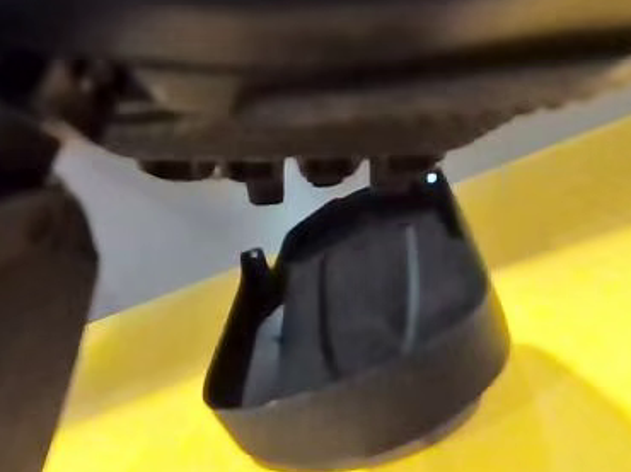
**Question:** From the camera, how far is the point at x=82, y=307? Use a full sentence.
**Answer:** The point at x=82, y=307 has a depth from the camera of 65 mm.

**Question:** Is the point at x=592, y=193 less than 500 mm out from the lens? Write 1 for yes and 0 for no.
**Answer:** 1

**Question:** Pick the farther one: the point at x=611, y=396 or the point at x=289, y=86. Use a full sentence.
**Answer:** Looking at the point at x=611, y=396 and the point at x=289, y=86, the one further back is the point at x=611, y=396.

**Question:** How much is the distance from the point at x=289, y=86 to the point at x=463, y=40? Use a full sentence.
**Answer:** The point at x=289, y=86 and the point at x=463, y=40 are 18 mm apart.

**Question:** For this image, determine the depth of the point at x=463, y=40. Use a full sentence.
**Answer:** The point at x=463, y=40 has a depth from the camera of 55 mm.

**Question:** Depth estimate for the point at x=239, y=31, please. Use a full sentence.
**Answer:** The z-distance from the camera to the point at x=239, y=31 is 50 mm.

